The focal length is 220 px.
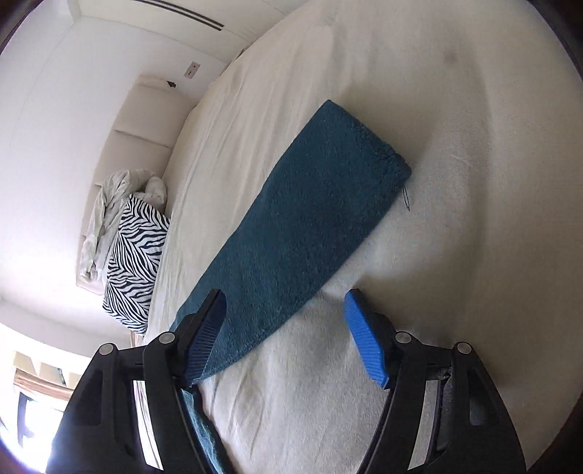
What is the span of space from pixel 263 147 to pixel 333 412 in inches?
12.06

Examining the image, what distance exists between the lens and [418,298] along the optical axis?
0.364ft

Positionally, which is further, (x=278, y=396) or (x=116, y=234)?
(x=116, y=234)

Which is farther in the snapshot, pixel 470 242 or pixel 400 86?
pixel 400 86

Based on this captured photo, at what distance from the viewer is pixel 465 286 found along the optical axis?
90mm

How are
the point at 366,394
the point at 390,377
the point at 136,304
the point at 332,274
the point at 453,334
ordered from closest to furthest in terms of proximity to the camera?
the point at 390,377, the point at 453,334, the point at 366,394, the point at 332,274, the point at 136,304

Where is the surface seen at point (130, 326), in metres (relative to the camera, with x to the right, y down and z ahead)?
(-0.669, 0.402, 0.752)

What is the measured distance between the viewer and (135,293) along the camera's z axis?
718 mm

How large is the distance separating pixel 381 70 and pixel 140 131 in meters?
1.77

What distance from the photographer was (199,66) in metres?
1.50

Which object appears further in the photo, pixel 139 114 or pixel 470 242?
pixel 139 114

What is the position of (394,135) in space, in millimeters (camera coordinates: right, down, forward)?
(86, -77, 150)

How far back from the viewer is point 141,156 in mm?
1378

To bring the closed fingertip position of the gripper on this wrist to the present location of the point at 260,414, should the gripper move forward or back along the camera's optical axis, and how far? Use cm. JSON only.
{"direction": "forward", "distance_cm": 4.2}

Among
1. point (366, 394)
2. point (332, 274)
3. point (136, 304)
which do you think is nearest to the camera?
point (366, 394)

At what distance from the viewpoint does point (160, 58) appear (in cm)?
126.9

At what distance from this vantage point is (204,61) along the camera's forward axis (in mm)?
1502

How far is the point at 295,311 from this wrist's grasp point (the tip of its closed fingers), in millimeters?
56

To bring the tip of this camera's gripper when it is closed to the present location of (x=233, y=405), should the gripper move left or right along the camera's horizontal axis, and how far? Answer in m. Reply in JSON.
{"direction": "left", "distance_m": 0.062}

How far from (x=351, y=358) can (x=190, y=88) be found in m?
2.12

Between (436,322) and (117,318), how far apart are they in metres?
1.09

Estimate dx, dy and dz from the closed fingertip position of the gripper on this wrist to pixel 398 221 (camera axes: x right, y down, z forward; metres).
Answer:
(0.073, -0.044, 0.004)

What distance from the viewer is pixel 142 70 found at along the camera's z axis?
1.22 m

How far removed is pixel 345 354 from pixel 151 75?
216.0 cm

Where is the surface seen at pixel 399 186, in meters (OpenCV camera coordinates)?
(0.078, -0.032, 0.137)

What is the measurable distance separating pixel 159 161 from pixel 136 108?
506mm

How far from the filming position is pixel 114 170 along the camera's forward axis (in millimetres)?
1295
